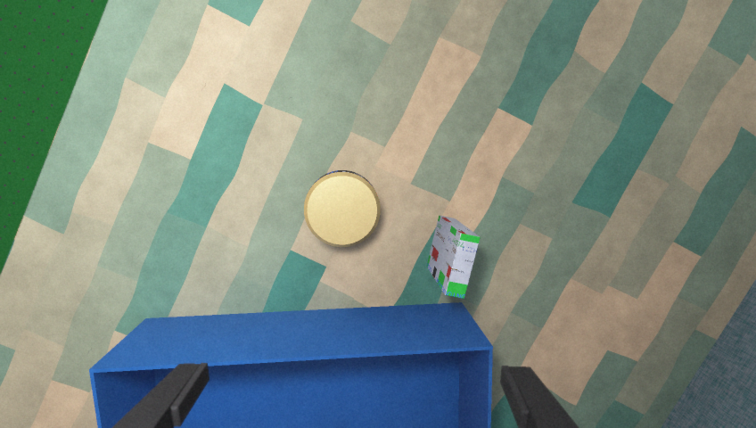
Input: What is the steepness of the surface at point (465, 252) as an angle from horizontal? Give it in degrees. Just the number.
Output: 0
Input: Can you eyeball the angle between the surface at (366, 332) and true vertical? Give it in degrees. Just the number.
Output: 0
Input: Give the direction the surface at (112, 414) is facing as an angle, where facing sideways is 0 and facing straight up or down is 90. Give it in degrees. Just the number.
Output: 0
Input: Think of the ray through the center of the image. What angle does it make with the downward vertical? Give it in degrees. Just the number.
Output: 11
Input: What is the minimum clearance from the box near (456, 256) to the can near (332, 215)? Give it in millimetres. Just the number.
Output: 73
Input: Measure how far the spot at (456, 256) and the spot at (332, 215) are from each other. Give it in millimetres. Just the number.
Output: 142
